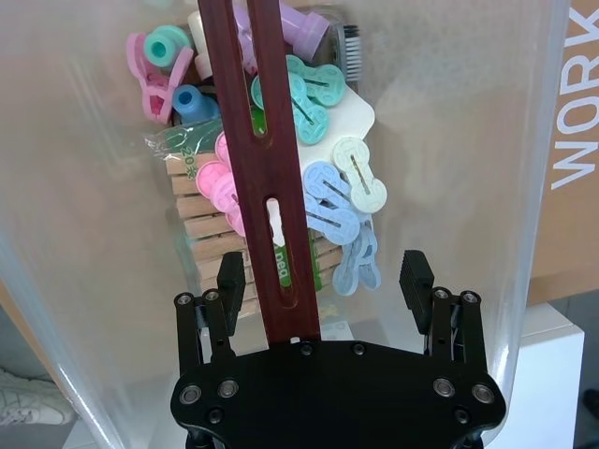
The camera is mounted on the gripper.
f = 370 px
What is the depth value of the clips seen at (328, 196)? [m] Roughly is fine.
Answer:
0.25
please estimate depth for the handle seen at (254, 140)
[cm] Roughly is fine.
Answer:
11
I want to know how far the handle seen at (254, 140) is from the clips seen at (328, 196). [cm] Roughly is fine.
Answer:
14
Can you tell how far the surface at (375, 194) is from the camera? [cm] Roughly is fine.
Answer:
24
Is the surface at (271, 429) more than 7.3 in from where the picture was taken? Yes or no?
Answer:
no
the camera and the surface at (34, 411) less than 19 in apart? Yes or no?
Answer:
no
